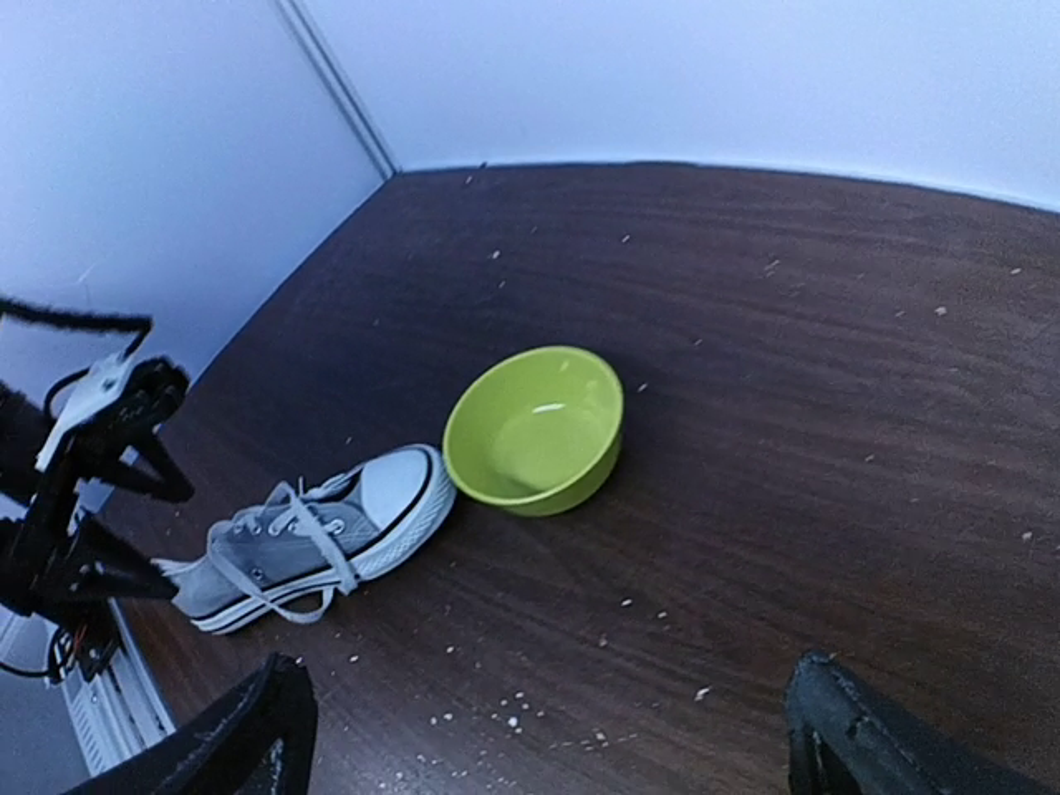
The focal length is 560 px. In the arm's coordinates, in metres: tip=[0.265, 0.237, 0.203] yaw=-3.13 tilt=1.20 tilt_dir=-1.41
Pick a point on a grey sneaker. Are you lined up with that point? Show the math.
Grey sneaker: pixel (322, 539)
Where the gripper would land, going straight down: (690, 765)
Error right in the image ≈ -0.204 m
Error up in the image ≈ 0.139 m
Image right, in the arm's axes = (cos(yaw), sin(yaw)) = (cos(-3.13), sin(-3.13)) = (-1.000, -0.012)
Image up, in the arm's axes = (-sin(yaw), cos(yaw)) = (0.012, -1.000)
Move = error right · image right + error up · image up = -0.204 · (-1.000, -0.012) + 0.139 · (0.012, -1.000) = (0.206, -0.137) m
Goal = tip + move = (0.265, 0.237) + (0.206, -0.137) = (0.471, 0.100) m
Length of the move = √(0.206² + (-0.137)²) = 0.247 m
Lined up (within 0.02 m)? 0.247 ≥ 0.02, so no
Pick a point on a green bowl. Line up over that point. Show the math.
Green bowl: pixel (532, 443)
Where the gripper would land, going straight down: (690, 765)
Error right in the image ≈ -0.074 m
Error up in the image ≈ 0.209 m
Image right, in the arm's axes = (cos(yaw), sin(yaw)) = (cos(-3.13), sin(-3.13)) = (-1.000, -0.012)
Image up, in the arm's axes = (-sin(yaw), cos(yaw)) = (0.012, -1.000)
Move = error right · image right + error up · image up = -0.074 · (-1.000, -0.012) + 0.209 · (0.012, -1.000) = (0.077, -0.208) m
Goal = tip + move = (0.265, 0.237) + (0.077, -0.208) = (0.342, 0.029) m
Length of the move = √(0.077² + (-0.208)²) = 0.222 m
Lined up already (within 0.02 m)? 0.222 ≥ 0.02, so no
